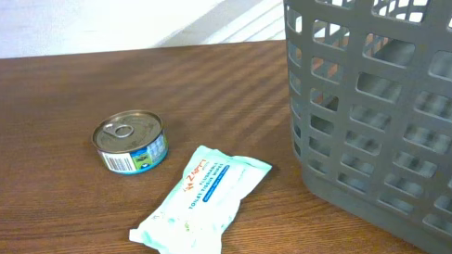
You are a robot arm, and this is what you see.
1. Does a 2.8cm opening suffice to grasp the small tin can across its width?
no
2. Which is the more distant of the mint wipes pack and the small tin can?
the small tin can
